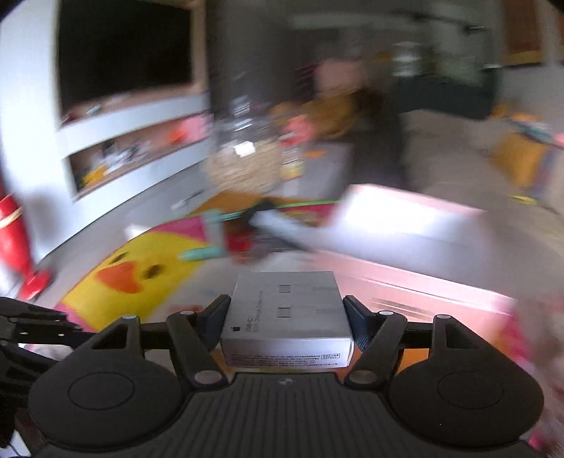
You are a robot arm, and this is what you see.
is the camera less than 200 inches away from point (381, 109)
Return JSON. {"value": true}
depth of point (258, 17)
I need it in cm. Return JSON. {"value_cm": 278}
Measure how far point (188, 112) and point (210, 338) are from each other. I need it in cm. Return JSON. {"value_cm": 281}
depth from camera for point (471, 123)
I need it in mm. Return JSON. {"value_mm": 1538}
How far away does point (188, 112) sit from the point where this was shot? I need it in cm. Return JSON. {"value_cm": 237}
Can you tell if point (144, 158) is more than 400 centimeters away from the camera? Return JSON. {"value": false}
